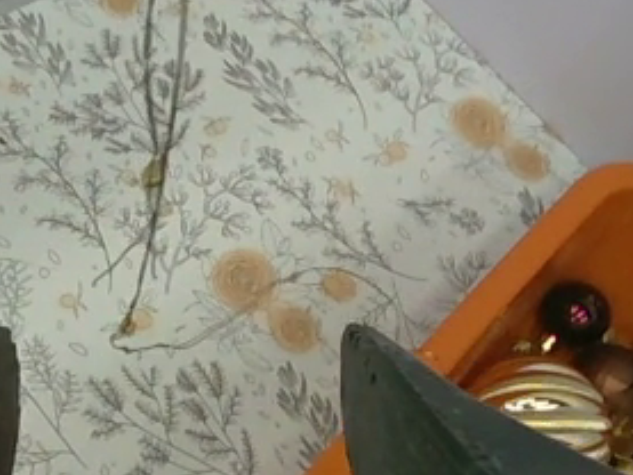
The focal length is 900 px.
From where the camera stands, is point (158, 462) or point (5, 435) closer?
point (5, 435)

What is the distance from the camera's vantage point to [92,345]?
1.596 feet

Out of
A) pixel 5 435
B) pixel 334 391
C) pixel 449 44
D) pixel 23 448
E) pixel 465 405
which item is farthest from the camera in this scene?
pixel 449 44

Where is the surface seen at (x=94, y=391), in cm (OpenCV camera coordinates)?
(-12.0, 8.4, 47.5)

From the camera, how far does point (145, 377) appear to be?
0.48 m

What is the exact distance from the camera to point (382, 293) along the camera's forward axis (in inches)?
21.35

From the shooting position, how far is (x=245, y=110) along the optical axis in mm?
581

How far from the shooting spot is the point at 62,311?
1.610ft

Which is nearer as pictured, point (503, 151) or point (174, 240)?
point (174, 240)

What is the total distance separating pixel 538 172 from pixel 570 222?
0.15m

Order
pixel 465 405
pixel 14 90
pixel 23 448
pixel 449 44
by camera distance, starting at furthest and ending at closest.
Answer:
pixel 449 44, pixel 14 90, pixel 23 448, pixel 465 405

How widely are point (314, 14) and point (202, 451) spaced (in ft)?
1.04

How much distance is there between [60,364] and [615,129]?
365 mm

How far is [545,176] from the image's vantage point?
23.96 inches

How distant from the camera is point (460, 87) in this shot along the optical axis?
0.63 meters

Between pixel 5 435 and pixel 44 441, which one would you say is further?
pixel 44 441

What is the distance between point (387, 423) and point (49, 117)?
1.554 ft

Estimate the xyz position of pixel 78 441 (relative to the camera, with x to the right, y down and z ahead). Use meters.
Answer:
(-0.126, 0.108, 0.461)

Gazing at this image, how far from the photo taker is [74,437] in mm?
461

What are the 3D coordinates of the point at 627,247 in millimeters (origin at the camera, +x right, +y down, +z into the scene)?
(165, 6, 511)

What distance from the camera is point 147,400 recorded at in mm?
480

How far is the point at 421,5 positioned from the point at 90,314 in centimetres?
33.2

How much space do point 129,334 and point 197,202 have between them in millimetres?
96
